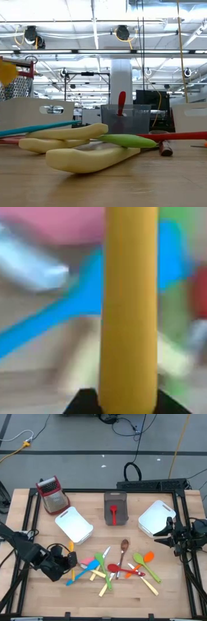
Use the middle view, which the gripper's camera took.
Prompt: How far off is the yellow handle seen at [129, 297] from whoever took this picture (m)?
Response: 0.082

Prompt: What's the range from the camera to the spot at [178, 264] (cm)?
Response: 23.2

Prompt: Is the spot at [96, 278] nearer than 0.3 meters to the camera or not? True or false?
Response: True.

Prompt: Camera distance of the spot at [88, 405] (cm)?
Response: 9.5

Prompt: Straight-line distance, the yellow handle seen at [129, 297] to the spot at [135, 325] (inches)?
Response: 0.2

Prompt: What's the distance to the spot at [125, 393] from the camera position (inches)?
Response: 3.2

